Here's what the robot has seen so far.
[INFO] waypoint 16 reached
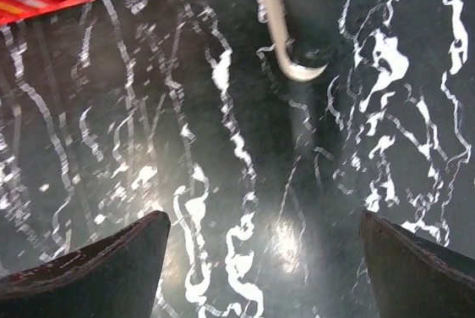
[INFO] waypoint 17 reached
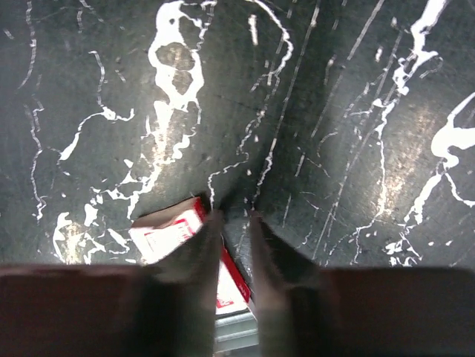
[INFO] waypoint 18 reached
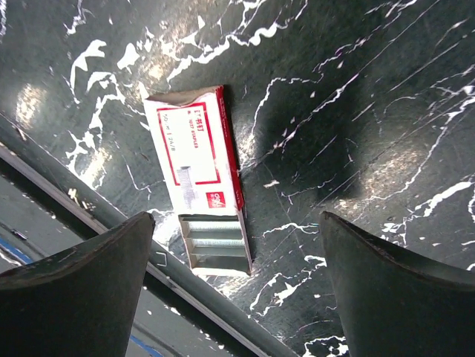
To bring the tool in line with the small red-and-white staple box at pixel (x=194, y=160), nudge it left.
